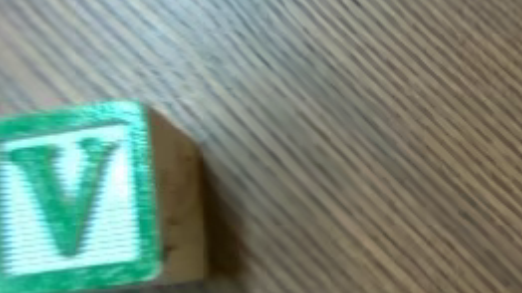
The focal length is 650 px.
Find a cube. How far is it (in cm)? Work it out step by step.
Location: (88, 180)
Edge pixels: (81, 106), (96, 287)
Size in the image = sqrt((96 - 81)**2 + (287 - 106)**2) = 182 px
Actual size ~ 3.0 cm
Depth = focal length * actual size / size in the image = 650 * 3.0 / 182 = 10.7 cm
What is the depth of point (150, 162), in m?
0.104
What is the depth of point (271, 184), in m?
0.132
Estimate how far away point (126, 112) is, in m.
0.105
